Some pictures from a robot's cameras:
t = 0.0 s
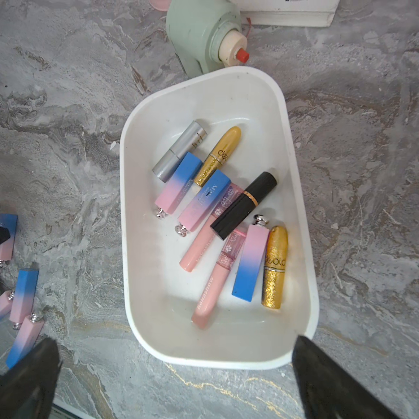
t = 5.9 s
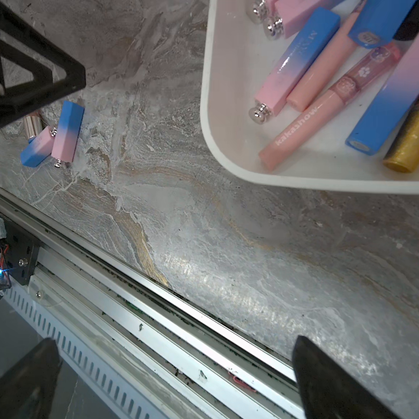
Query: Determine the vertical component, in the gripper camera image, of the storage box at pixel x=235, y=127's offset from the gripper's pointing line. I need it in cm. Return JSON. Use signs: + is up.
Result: {"up_cm": 5.6}
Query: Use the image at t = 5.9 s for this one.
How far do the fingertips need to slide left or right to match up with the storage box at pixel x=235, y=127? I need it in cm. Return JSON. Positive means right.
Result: {"right_cm": 4.7}
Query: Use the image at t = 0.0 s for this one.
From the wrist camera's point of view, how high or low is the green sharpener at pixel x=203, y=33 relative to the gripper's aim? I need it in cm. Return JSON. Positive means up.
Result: {"up_cm": 12.8}
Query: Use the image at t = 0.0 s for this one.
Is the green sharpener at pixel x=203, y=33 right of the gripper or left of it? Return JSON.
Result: {"estimate": "right"}
